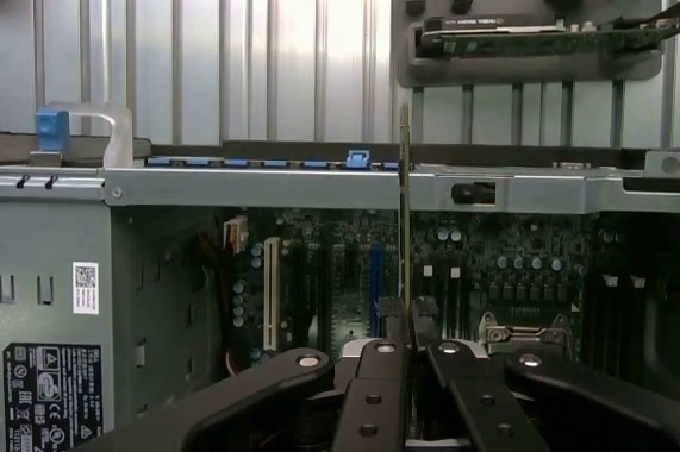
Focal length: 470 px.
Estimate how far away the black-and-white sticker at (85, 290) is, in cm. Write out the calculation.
Actual size ≈ 2.5 cm
Edge pixels: (85, 262), (85, 313)
Apparent size = 313 - 262 = 51 px
Distance = focal length × actual size / apparent size = 470 × 2.5 / 51 = 23.0 cm
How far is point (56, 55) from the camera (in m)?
0.386
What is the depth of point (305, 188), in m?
0.214
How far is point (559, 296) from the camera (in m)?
0.357
